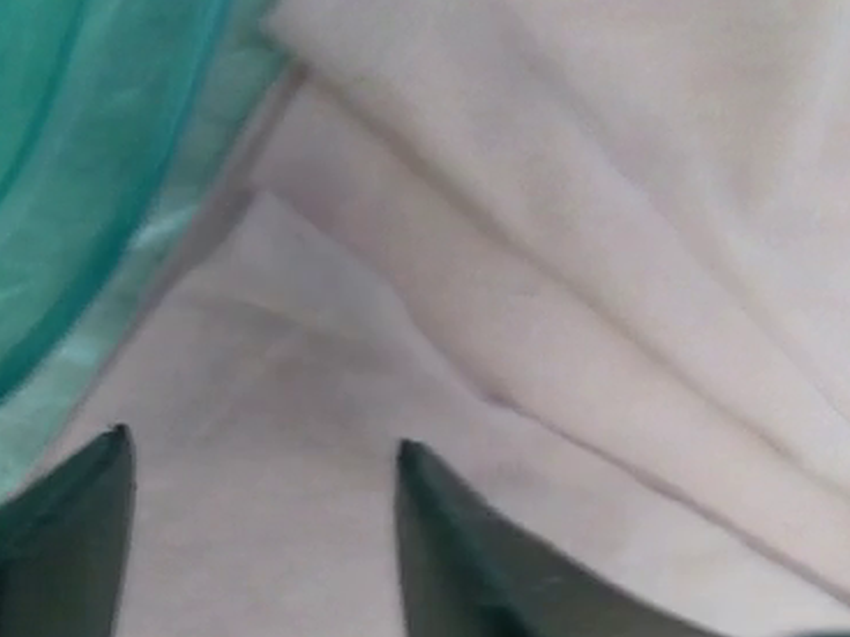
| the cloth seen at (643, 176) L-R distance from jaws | right: 8 cm |
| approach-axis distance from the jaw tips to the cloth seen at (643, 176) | 7 cm |
